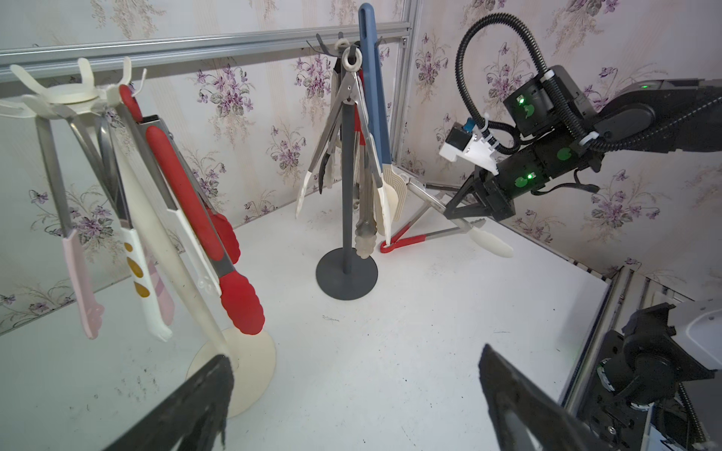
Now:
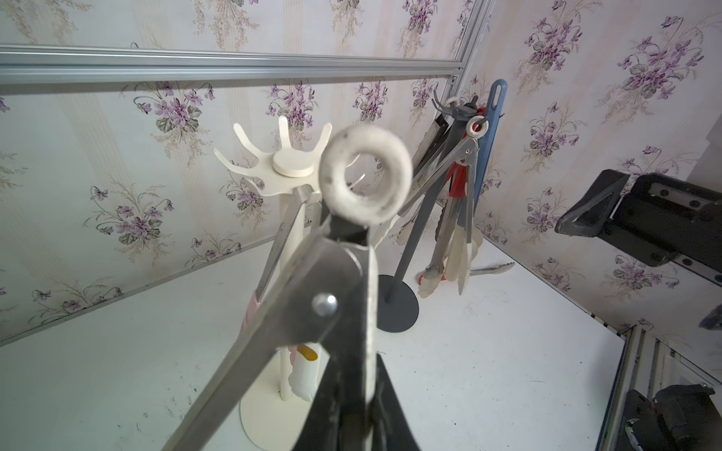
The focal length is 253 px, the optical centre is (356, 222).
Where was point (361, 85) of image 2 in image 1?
[298, 60]
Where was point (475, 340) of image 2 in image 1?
[436, 299]
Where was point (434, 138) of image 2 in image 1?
[337, 88]
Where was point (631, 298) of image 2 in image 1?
[614, 237]
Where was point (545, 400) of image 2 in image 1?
[509, 349]
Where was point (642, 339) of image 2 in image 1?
[630, 280]
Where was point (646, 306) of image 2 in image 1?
[630, 243]
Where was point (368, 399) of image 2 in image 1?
moved
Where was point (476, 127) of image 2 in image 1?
[352, 60]
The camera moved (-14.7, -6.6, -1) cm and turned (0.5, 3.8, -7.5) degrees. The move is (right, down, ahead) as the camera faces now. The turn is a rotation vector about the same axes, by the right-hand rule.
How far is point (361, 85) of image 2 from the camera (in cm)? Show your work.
Match in image 1: (298, 60)
Lens distortion: small, but non-square pixels can throw off triangulation
Estimated depth ≈ 63.2 cm
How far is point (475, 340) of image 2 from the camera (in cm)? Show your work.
Match in image 1: (436, 299)
Lens distortion: small
Corrected for the turn = (436, 299) rotated by (-0.5, -3.8, 7.5) degrees = (408, 309)
Parallax in x = 408 − 475 = -67 px
Pixels from centre = 408 − 356 = 52 px
Depth = (focal length × move right − pixels from centre × move ahead) ÷ parallax = (253 × (-14.7) − 52 × (-1)) ÷ (-67) = (-3719.1 − (-52)) ÷ (-67) = -3667.1 ÷ (-67) = 54.7 cm
